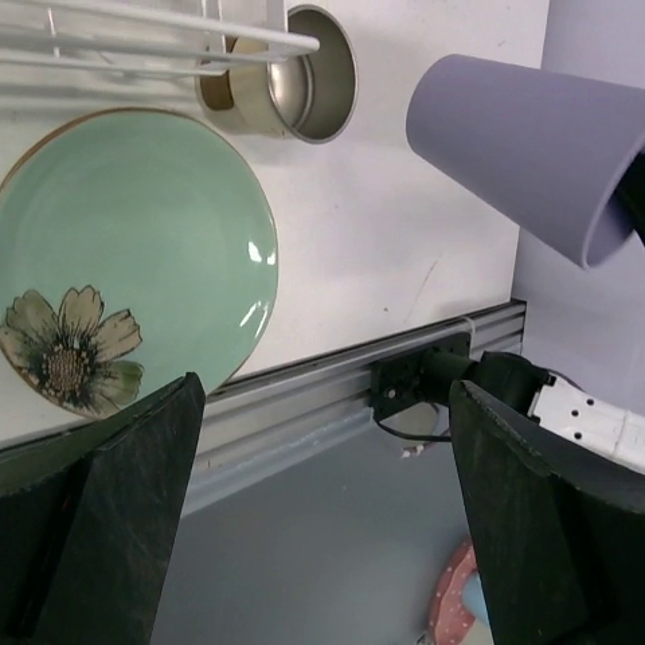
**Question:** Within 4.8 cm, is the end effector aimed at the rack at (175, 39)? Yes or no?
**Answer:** No

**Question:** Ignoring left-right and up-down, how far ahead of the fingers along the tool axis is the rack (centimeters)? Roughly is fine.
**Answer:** 27 cm

